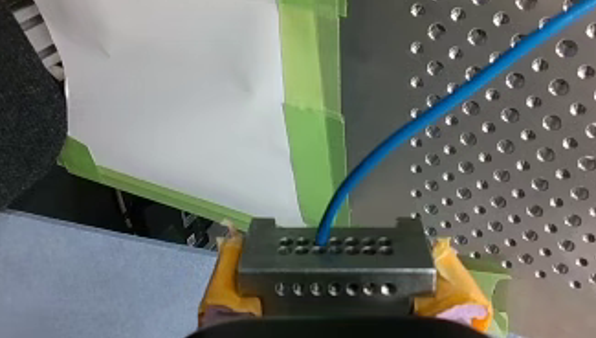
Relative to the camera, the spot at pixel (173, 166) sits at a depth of 478 mm.
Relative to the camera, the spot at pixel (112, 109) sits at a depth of 484 mm.
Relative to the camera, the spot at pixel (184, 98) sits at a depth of 414 mm.
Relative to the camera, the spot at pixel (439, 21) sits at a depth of 268 mm.
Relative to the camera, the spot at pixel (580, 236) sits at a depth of 301 mm.
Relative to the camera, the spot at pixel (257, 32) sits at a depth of 334 mm.
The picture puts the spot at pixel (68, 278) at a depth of 552 mm.
